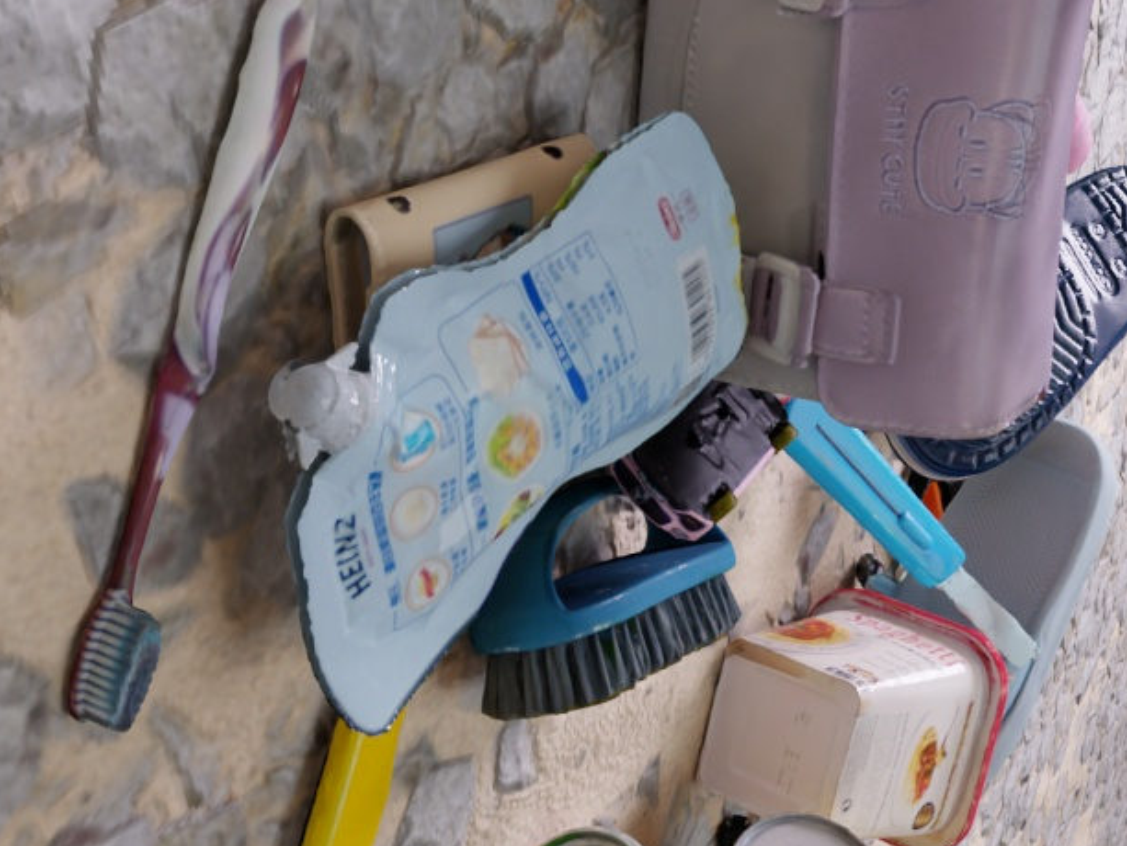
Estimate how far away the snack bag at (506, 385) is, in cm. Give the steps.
Edges: (722, 172), (301, 621)
Actual size parallel to the image plane ≈ 17.5 cm
Size in the image = √((722 − 301)² + (621 − 172)²) = 616 px
Focal length ≈ 1690 px
Depth = focal length × actual size ÷ size in the image = 1690 × 17.5 ÷ 616 = 48.0 cm
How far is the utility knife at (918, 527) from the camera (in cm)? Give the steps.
Edges: (786, 407), (1035, 650)
Actual size parallel to the image plane ≈ 16.5 cm
Size in the image = √((1035 − 786)² + (650 − 407)²) = 348 px
Depth = focal length × actual size ÷ size in the image = 1690 × 16.5 ÷ 348 = 80.1 cm
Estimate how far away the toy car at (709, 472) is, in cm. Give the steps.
Edges: (645, 518), (784, 402)
Actual size parallel to the image plane ≈ 6.6 cm
Size in the image = √((784 − 645)² + (518 − 402)²) = 181 px
Depth = focal length × actual size ÷ size in the image = 1690 × 6.6 ÷ 181 = 61.6 cm
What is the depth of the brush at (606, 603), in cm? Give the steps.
Edges: (476, 617), (740, 617)
Actual size parallel to the image plane ≈ 9.3 cm
Size in the image = 740 − 476 = 264 px
Depth = focal length × actual size ÷ size in the image = 1690 × 9.3 ÷ 264 = 59.5 cm
